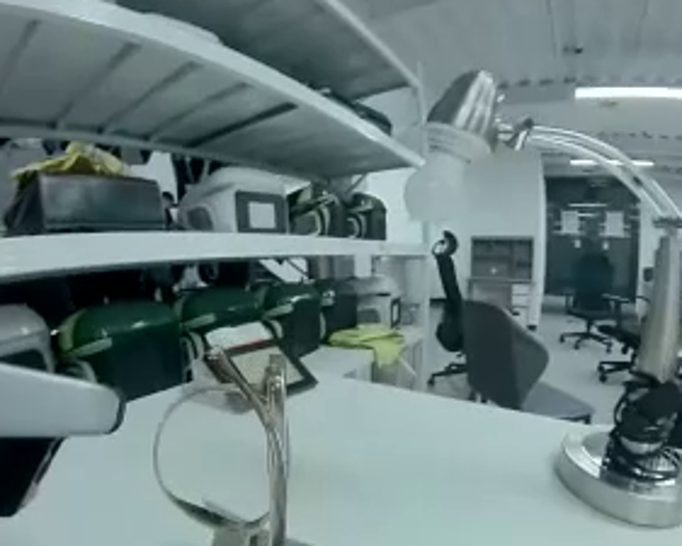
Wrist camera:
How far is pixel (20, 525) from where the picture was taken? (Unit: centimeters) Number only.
19.0
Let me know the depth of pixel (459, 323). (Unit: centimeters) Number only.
253.8
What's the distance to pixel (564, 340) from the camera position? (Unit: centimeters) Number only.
426.9
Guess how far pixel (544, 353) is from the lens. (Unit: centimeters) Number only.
114.4
